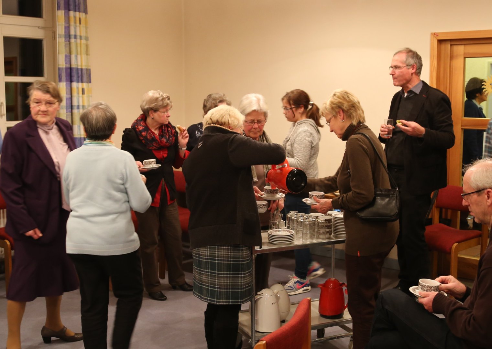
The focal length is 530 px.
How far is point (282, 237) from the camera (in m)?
2.955
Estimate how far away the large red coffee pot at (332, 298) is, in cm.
315.0
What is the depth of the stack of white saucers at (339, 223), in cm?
316.6
